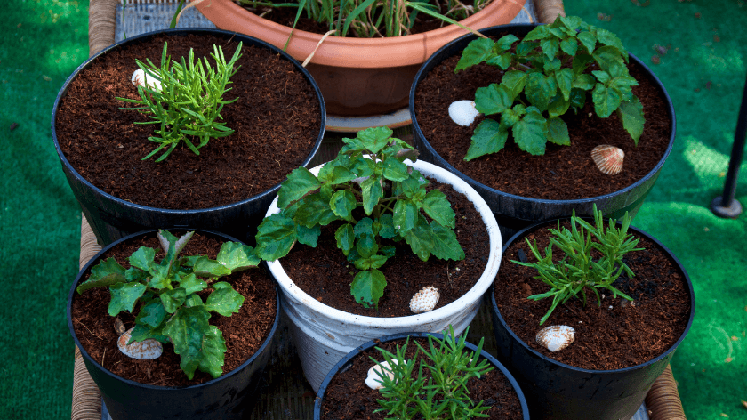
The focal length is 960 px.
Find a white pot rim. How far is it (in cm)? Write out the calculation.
Location: (419, 317)
Endpoints: (289, 302), (499, 231)
Size in pixels = sqrt((499 - 289)^2 + (302 - 231)^2) = 222 px
Physical size ≈ 23.0 cm
Depth = focal length * physical size / size in pixels = 960 * 23.0 / 222 = 99.5 cm
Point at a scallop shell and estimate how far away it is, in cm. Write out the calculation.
Location: (139, 347)
Endpoints: (116, 341), (162, 352)
Size in pixels = sqrt((162 - 116)^2 + (352 - 341)^2) = 47 px
Physical size ≈ 4.6 cm
Depth = focal length * physical size / size in pixels = 960 * 4.6 / 47 = 94.0 cm
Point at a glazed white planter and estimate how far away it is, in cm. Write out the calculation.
Location: (356, 330)
Endpoints: (297, 344), (500, 234)
Size in pixels = sqrt((500 - 297)^2 + (344 - 234)^2) = 231 px
Physical size ≈ 24.1 cm
Depth = focal length * physical size / size in pixels = 960 * 24.1 / 231 = 100.2 cm
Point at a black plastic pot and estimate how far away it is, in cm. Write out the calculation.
Location: (145, 218)
Endpoints: (81, 207), (324, 119)
Size in pixels = sqrt((324 - 81)^2 + (207 - 119)^2) = 258 px
Physical size ≈ 28.4 cm
Depth = focal length * physical size / size in pixels = 960 * 28.4 / 258 = 105.7 cm
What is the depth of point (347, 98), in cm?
125.7
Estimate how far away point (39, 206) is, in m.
1.44
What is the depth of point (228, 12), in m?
1.25
